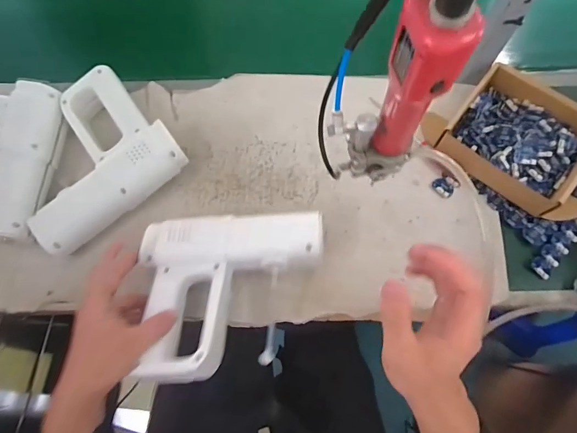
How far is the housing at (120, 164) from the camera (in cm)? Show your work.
Edges: (29, 229), (162, 122)
Actual span ~ 22.9 cm
Span in pixels = sqrt((162 - 29)**2 + (229 - 122)**2) = 171 px
Focal length ~ 400 px
Distance from the camera = focal length * actual span / span in pixels = 400 * 22.9 / 171 = 53.6 cm
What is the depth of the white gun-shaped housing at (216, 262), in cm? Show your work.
Edges: (138, 254), (321, 254)
Actual span ~ 20.2 cm
Span in pixels = 321 - 138 = 183 px
Distance from the camera = focal length * actual span / span in pixels = 400 * 20.2 / 183 = 44.2 cm
